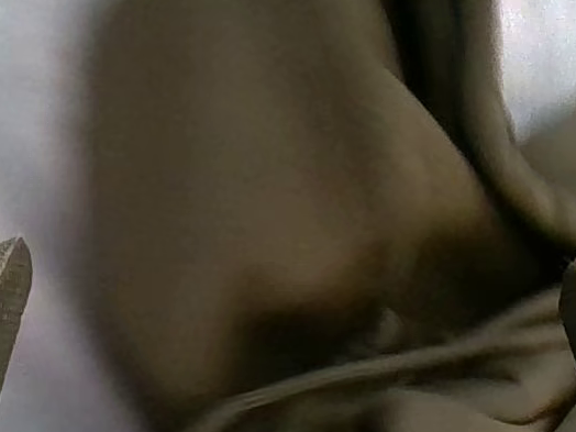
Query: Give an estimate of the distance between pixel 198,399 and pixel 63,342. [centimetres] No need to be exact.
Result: Straight line: 4 cm.
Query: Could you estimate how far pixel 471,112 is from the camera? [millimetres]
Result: Approximately 253 mm.
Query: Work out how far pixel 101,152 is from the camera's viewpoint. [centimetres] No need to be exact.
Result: The camera is 21 cm from pixel 101,152.
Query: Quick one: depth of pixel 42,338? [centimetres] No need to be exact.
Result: Close to 20 cm.
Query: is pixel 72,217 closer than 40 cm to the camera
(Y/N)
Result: Y
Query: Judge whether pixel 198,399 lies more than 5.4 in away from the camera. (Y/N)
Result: Y
